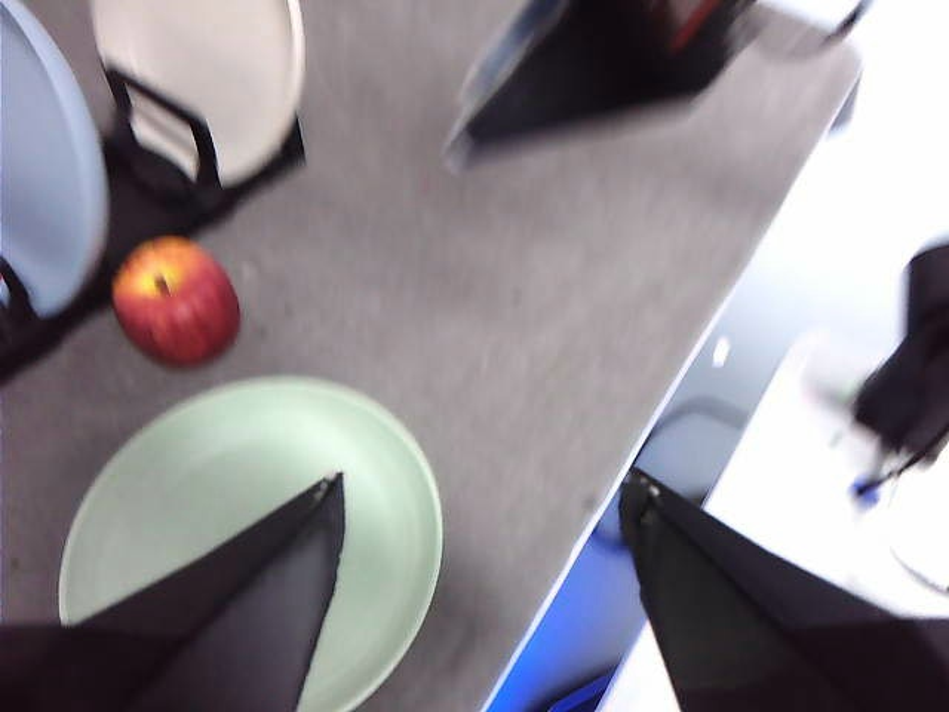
Horizontally, the plate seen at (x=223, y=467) is offset from the gripper to the left.
To reach the apple, the hand has to go left.
Counting only the direction the gripper points, the plate is ahead of the jaw tips by 25 cm.
